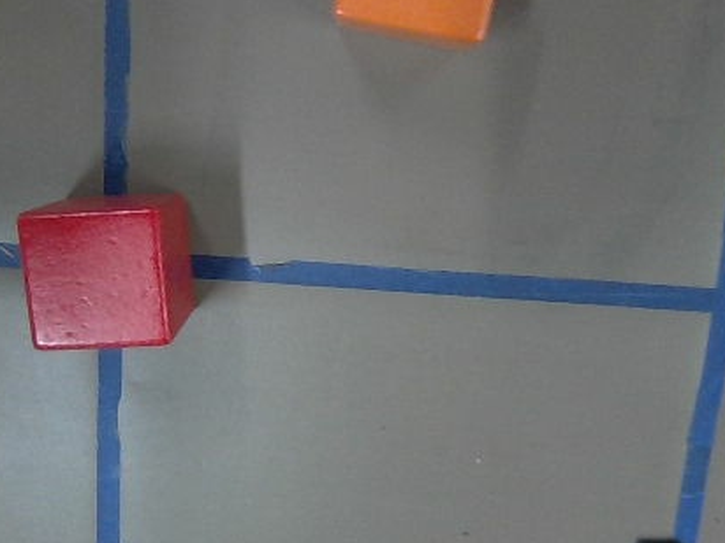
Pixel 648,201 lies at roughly 32.4 cm from the camera.
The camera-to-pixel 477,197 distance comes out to 32.2 cm.
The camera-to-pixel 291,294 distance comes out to 32.8 cm.
